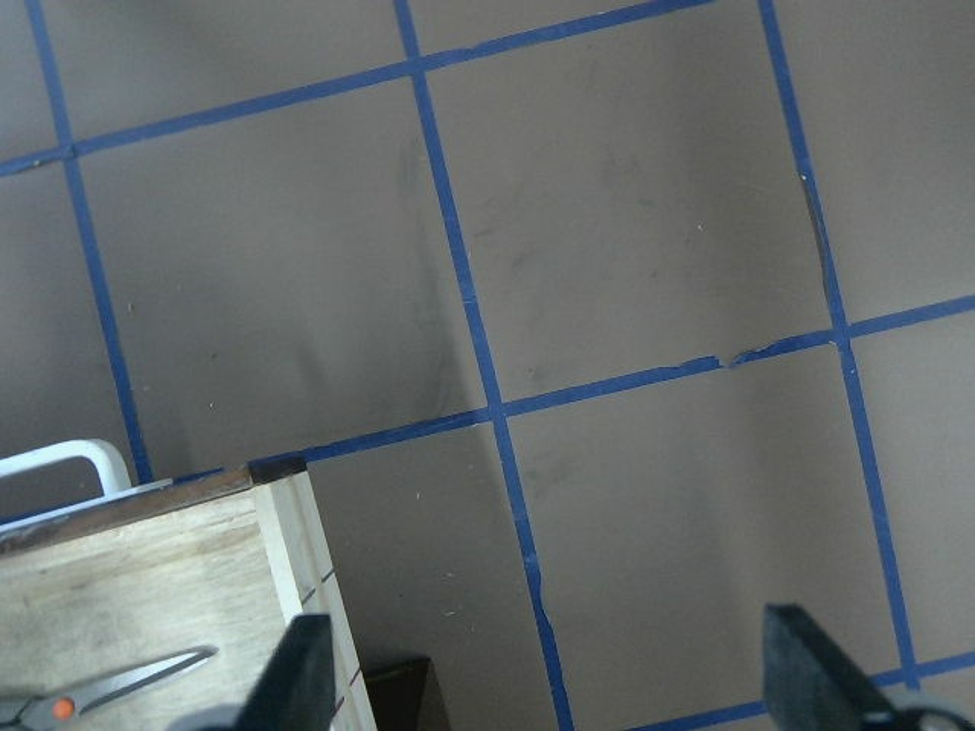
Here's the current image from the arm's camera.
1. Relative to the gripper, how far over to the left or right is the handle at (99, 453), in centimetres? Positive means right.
-19.8
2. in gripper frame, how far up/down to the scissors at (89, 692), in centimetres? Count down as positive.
13.0
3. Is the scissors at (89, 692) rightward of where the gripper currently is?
no
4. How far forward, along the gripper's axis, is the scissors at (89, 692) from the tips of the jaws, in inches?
7.4
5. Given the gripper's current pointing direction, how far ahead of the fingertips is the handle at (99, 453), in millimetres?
171
